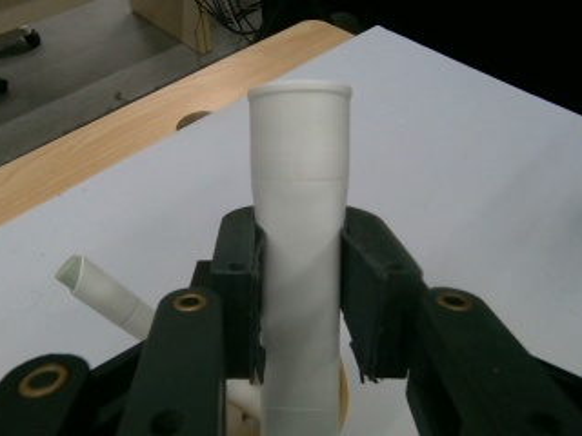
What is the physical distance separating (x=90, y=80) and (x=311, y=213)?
1.671 m

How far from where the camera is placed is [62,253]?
27.2 cm

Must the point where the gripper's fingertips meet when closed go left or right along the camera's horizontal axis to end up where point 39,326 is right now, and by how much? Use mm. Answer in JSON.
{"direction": "left", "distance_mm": 160}

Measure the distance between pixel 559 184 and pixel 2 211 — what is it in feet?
1.504

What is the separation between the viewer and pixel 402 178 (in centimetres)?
32.7

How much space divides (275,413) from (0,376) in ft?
0.713

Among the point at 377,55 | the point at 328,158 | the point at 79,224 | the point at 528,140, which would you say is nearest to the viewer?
the point at 328,158

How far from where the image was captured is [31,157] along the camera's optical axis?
36.0 cm

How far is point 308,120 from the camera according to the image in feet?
0.263

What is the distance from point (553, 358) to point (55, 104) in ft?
5.207

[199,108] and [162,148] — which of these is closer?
[162,148]

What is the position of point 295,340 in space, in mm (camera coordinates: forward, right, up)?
(89, 1, -28)

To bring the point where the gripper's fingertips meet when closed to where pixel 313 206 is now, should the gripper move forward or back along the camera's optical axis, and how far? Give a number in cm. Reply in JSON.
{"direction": "back", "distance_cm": 3.1}

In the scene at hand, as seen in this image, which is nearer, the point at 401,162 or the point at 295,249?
the point at 295,249

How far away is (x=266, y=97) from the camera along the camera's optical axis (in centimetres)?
8.1

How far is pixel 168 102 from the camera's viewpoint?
1.367ft

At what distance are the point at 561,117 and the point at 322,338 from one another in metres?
0.393

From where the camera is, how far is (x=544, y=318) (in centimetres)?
25.6

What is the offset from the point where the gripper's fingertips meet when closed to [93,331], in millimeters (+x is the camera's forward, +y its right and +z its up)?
(123, -124, -64)

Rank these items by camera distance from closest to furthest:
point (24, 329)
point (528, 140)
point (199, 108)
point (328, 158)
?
point (328, 158) < point (24, 329) < point (528, 140) < point (199, 108)

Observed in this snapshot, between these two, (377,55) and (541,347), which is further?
(377,55)

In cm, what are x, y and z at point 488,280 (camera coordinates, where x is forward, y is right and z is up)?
(27.1, 12.9, -4.1)

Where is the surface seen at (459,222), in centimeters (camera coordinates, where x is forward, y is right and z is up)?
(30.0, 12.2, -0.3)

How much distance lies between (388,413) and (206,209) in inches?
7.19

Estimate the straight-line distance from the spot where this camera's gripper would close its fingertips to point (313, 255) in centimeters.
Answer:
2.9

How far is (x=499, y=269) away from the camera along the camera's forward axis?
0.907ft

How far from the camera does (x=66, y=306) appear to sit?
247mm
